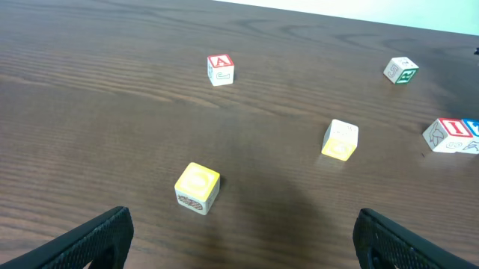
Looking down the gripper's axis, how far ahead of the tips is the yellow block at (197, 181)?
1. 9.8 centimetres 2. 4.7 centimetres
1. 9.8 centimetres
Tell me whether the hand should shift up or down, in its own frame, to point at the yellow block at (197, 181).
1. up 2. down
2. down
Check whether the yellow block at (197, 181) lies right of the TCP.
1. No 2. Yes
1. No
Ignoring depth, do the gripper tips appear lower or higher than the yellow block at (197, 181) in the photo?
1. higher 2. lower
2. lower
